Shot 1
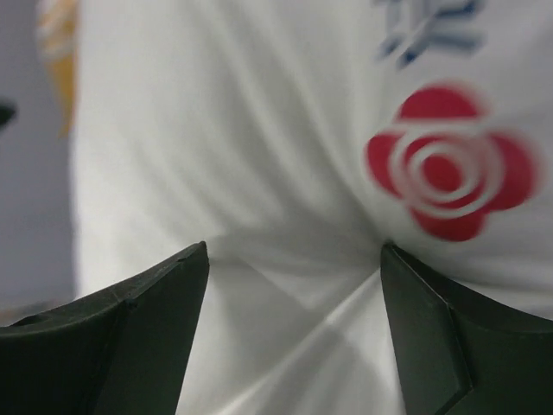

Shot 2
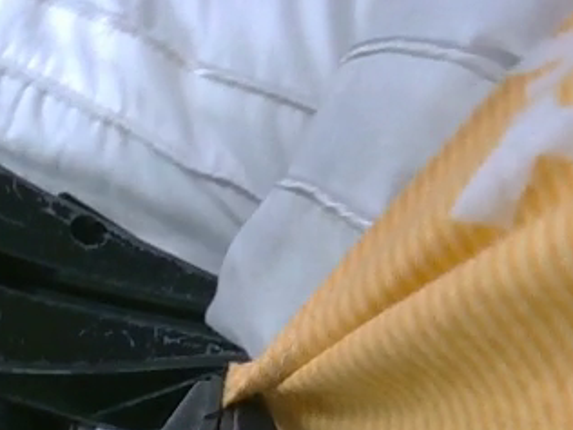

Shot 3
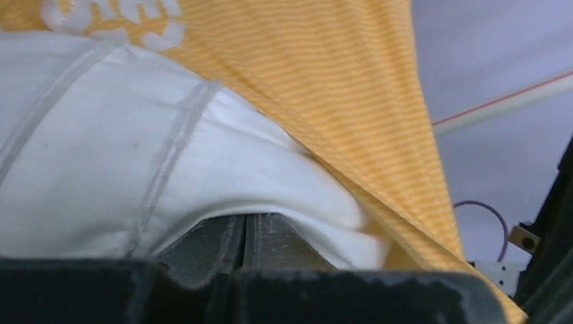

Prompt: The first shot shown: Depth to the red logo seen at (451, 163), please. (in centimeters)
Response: 11.1 cm

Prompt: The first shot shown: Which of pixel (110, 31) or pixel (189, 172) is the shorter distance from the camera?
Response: Pixel (189, 172)

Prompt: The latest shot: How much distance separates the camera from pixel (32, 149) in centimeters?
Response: 11.4 cm

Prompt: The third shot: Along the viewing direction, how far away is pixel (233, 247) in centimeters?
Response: 8.9 cm

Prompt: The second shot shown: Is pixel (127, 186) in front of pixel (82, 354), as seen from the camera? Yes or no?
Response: No

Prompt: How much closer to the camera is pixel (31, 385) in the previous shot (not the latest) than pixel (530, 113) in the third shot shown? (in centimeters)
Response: 55.5 cm

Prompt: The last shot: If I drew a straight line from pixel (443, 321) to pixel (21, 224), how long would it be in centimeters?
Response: 11.5 cm

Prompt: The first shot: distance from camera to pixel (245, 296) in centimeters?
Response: 16.2 cm

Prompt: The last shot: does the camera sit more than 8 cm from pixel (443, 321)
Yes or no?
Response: No

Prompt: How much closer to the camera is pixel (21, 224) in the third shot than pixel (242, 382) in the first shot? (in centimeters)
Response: 5.0 cm

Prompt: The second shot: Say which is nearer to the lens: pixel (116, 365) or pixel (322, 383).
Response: Pixel (322, 383)

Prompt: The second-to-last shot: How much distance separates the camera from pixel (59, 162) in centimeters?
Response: 27.3 cm

